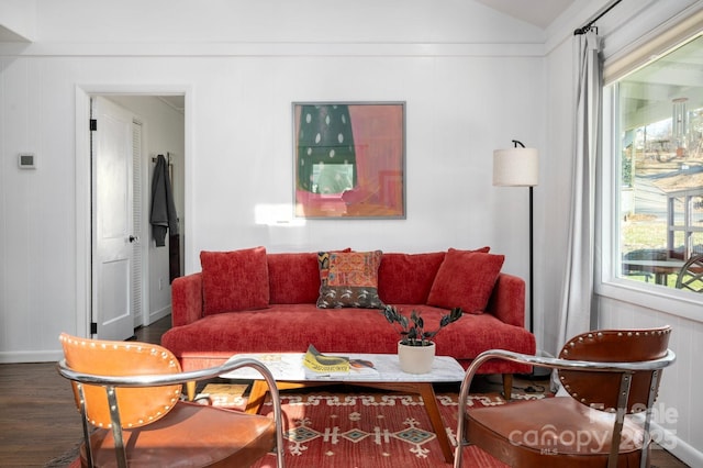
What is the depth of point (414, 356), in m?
2.332
